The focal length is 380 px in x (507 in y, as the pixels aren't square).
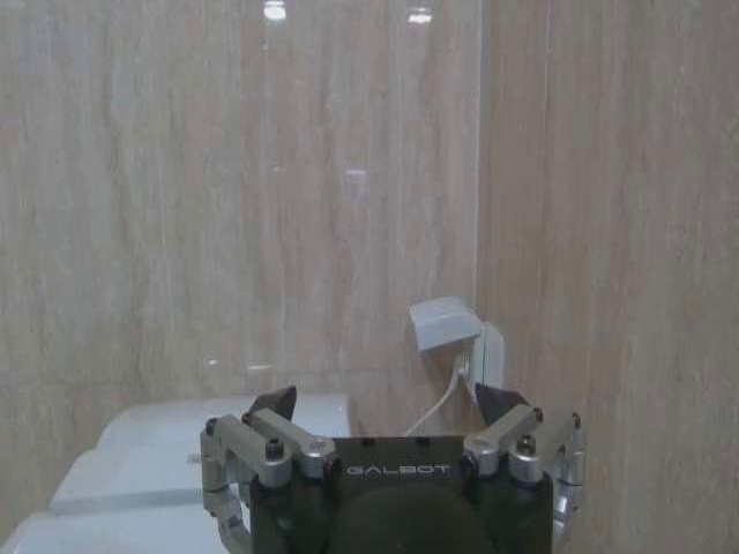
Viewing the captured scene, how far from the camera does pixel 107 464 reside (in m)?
0.536

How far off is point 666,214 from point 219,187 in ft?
2.276

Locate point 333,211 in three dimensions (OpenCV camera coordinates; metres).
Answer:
(-0.079, -0.104, 0.751)

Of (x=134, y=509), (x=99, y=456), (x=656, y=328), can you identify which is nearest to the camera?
(x=656, y=328)

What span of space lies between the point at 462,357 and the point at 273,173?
0.449 meters

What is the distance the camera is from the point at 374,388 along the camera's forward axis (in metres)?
0.797

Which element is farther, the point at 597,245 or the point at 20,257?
the point at 20,257

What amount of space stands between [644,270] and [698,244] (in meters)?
0.057

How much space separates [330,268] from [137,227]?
38.1 cm

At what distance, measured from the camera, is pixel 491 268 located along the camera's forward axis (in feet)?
2.345

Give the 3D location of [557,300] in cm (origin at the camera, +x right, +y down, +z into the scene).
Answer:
(25.0, 2.0, 50.5)

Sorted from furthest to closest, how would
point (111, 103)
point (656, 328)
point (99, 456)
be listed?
point (111, 103) → point (99, 456) → point (656, 328)

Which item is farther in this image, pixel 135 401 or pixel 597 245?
pixel 135 401

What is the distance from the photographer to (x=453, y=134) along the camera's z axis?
0.762 m

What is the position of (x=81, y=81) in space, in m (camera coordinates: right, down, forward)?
(-0.553, -0.284, 0.704)

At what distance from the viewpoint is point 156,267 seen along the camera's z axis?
0.737m

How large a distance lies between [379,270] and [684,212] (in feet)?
1.714

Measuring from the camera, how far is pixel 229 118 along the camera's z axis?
28.24 inches

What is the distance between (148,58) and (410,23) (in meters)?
0.507

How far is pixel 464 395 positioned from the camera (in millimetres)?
790

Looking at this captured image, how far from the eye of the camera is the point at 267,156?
72.9cm

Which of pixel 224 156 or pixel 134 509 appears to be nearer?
pixel 134 509

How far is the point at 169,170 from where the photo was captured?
28.31 inches
